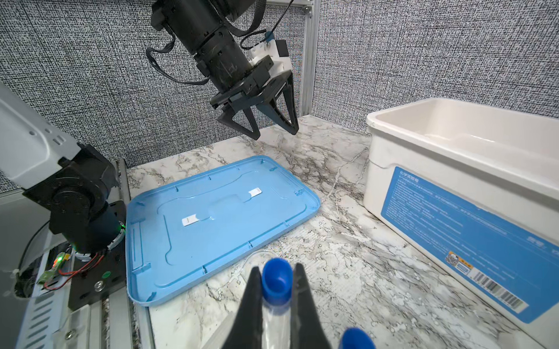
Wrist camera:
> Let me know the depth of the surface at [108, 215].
Depth: 30.6 centimeters.
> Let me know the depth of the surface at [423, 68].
Depth: 55.0 centimeters.
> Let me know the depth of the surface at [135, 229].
Depth: 34.9 centimeters.
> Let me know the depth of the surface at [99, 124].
Depth: 51.5 centimeters.
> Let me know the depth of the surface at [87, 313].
Depth: 24.7 centimeters.
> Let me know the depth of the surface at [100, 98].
Depth: 49.7 centimeters.
